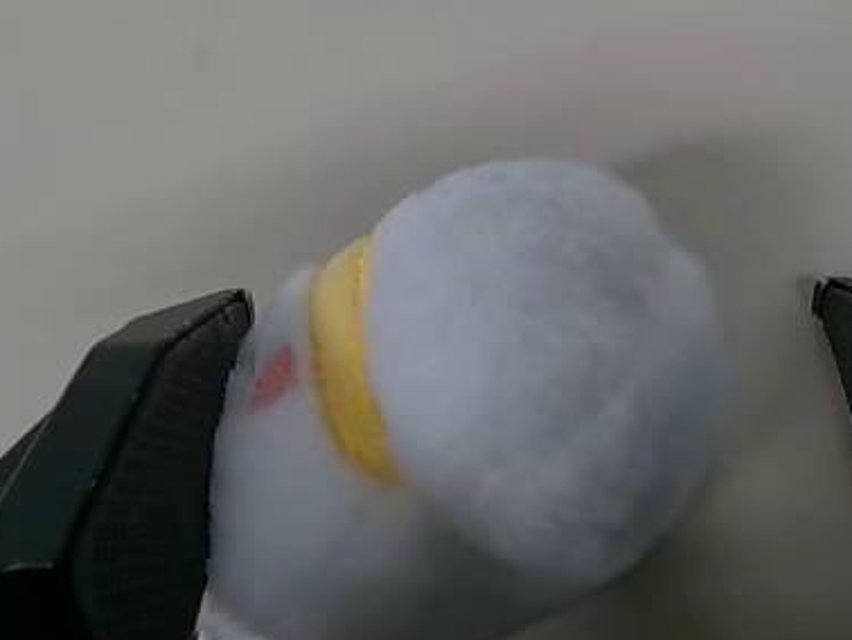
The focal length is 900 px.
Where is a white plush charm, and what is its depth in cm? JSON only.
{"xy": [476, 415], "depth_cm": 7.3}
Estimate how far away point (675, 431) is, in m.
0.076
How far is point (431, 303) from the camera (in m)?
0.080
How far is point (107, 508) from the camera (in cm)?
6.4
